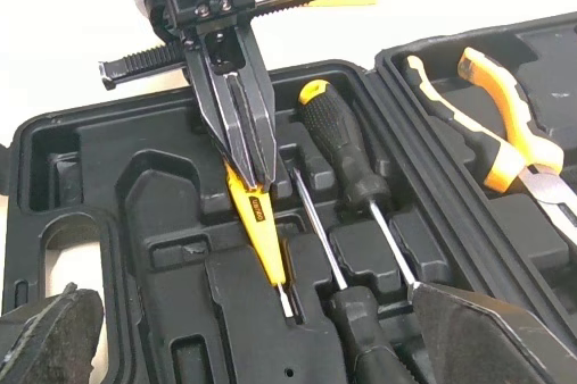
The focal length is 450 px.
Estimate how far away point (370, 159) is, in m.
0.215
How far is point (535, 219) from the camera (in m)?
0.183
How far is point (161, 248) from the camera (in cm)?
20.9
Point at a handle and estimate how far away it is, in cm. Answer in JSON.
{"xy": [330, 120], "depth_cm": 22.0}
